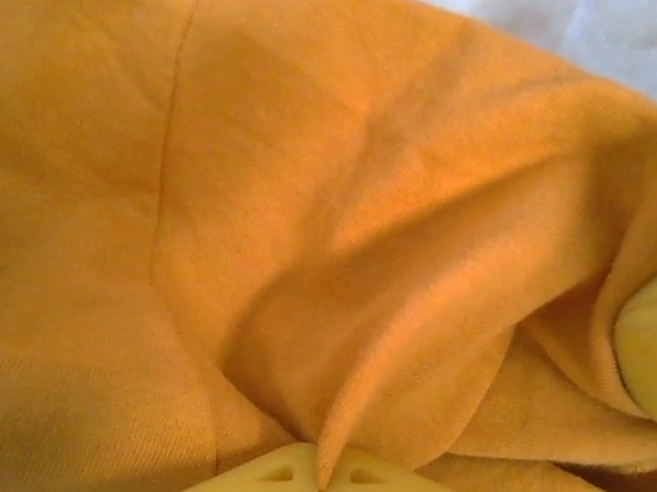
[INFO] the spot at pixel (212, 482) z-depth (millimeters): 76
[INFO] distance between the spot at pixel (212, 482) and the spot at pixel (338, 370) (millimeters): 25
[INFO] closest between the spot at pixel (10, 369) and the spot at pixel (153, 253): spot at pixel (10, 369)
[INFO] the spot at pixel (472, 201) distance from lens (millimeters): 98
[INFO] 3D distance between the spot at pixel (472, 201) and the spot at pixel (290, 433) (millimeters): 50
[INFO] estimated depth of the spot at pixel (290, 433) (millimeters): 95
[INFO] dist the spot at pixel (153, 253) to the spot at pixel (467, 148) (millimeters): 65
